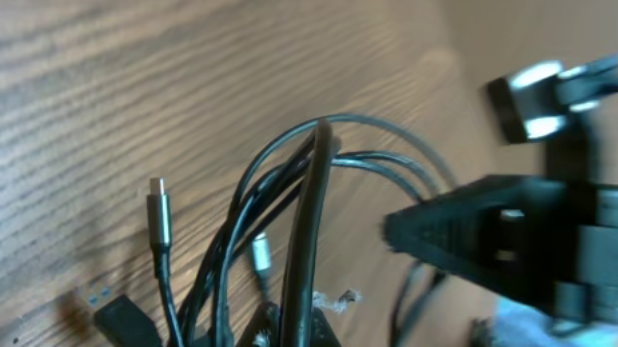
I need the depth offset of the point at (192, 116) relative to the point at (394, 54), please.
-318 mm
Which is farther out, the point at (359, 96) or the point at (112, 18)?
the point at (359, 96)
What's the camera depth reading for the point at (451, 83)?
799 mm
